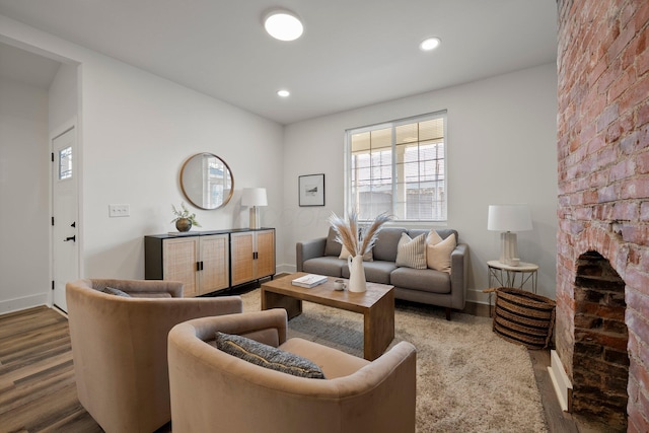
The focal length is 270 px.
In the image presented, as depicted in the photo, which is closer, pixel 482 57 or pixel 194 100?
pixel 482 57

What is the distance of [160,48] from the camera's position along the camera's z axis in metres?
2.54

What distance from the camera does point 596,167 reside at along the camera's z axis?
1.23 metres

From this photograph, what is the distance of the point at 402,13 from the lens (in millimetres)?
2088

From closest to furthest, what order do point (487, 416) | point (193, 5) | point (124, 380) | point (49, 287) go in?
1. point (124, 380)
2. point (487, 416)
3. point (193, 5)
4. point (49, 287)

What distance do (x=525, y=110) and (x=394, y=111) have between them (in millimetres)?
1504

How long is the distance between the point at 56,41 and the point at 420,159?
3.96 m

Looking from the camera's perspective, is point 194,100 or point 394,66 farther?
point 194,100

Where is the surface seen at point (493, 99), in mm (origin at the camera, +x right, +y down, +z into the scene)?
(1961, -1355, 3092)

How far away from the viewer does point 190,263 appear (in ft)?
9.76

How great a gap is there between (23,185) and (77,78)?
61.6 inches

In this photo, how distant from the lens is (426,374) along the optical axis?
5.89 feet

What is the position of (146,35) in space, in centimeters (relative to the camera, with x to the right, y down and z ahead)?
(-158, -160, 236)

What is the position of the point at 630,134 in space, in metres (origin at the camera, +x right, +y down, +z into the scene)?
(1.12, -0.30, 0.97)

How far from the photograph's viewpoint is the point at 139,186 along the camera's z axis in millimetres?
2914

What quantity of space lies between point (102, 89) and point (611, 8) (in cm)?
371

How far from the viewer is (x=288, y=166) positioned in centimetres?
477

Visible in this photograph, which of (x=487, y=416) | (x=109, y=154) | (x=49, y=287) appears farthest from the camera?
(x=49, y=287)

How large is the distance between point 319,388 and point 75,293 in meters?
1.38

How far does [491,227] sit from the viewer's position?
8.59ft

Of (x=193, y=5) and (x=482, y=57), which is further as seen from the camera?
(x=482, y=57)

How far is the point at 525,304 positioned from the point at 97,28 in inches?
166

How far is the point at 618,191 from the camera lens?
41.2 inches
